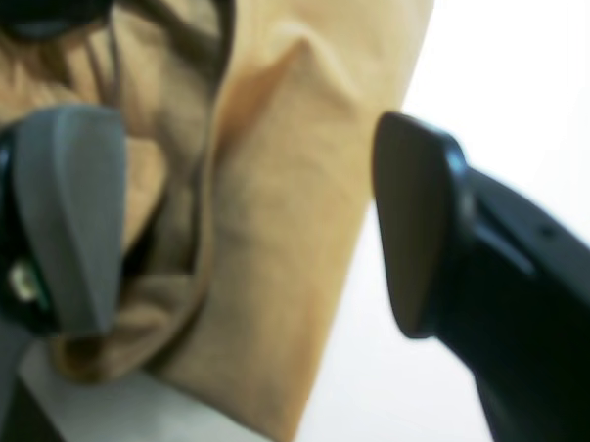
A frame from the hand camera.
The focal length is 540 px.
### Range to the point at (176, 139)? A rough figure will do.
About 167 millimetres.

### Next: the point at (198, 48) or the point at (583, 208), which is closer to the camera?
The point at (198, 48).

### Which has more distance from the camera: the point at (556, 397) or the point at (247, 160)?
The point at (247, 160).

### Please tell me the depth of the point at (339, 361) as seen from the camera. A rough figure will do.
About 187 millimetres.

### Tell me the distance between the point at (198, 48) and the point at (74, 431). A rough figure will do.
About 138 millimetres.

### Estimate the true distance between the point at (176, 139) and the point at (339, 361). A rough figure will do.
About 92 millimetres.

